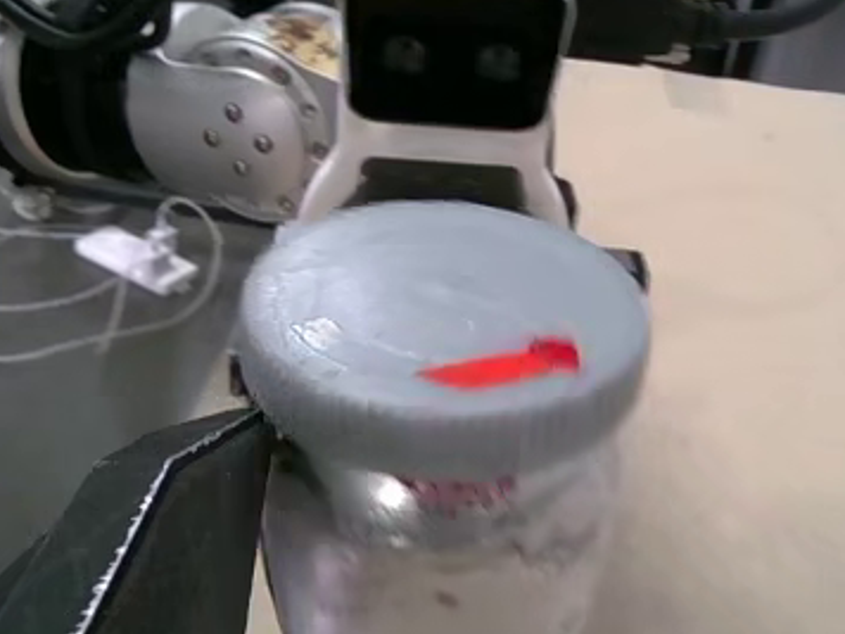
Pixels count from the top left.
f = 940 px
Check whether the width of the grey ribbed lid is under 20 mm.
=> no
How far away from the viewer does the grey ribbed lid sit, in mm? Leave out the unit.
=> 103
